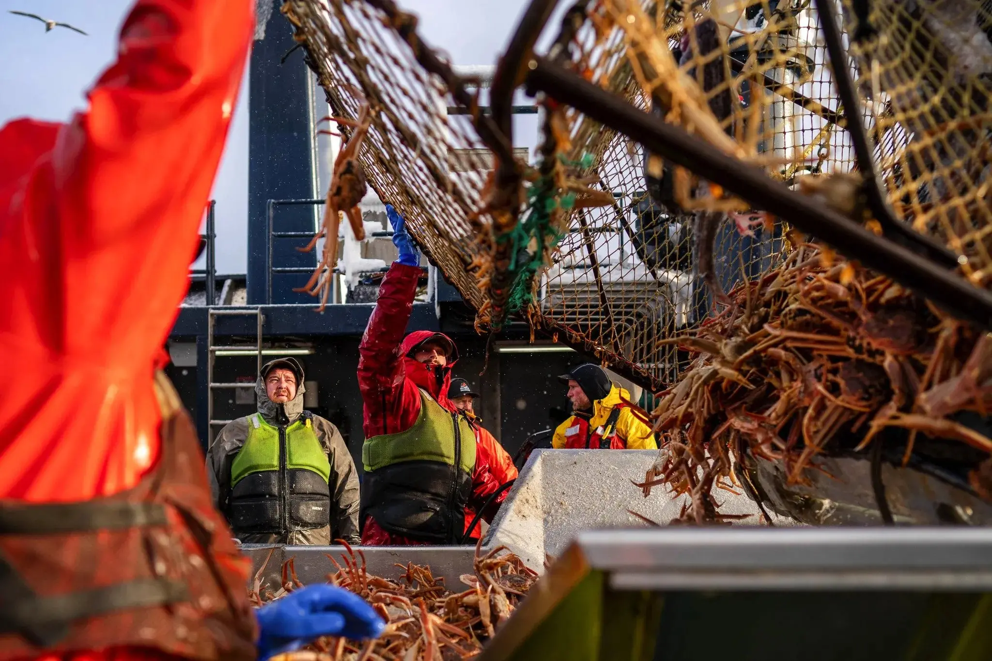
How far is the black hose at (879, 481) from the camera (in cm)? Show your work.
Endpoints: (873, 440), (886, 525)
Physical size: about 15.0 cm
Apparent size = sqrt((886 - 873)^2 + (525 - 440)^2) = 86 px
Focal length: about 740 px
Depth = focal length * physical size / apparent size = 740 * 15.0 / 86 = 129.1 cm
